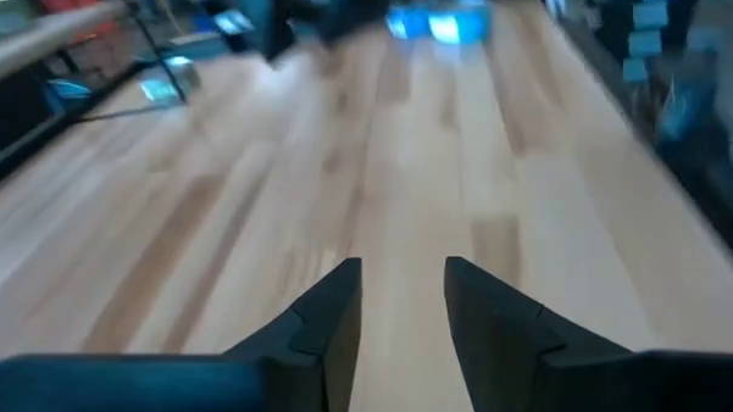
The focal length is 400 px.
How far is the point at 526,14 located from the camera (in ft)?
1.803

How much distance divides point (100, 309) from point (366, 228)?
0.207 meters

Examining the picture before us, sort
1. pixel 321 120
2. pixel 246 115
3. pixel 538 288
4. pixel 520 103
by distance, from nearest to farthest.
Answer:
pixel 538 288, pixel 520 103, pixel 321 120, pixel 246 115

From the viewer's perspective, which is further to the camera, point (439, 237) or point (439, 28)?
point (439, 28)

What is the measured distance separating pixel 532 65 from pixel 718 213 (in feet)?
0.841

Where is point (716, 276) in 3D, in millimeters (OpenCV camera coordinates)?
(185, 37, 204)

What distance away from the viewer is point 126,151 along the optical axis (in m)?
0.500

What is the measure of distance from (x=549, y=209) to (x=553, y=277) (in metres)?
0.058

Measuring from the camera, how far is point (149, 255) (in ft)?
1.081

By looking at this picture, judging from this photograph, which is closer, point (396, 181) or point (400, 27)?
point (396, 181)

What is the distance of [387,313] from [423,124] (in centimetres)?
21.2

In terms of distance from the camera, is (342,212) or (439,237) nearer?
(439,237)

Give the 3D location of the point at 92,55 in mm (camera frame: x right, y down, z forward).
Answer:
(-2664, -1462, 3842)

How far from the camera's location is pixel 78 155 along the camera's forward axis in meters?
0.525

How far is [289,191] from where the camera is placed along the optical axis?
352mm

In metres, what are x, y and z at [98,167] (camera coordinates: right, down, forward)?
(-0.326, -0.047, 0.482)

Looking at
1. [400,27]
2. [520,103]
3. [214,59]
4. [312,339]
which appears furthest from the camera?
[214,59]

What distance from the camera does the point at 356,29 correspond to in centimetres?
26.5

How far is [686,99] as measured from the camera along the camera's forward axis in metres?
0.259

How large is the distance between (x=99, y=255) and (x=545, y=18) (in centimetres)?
58.1

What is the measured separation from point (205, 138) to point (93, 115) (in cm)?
29.9

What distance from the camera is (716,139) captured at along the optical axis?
0.775ft

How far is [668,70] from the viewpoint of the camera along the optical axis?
0.924 feet
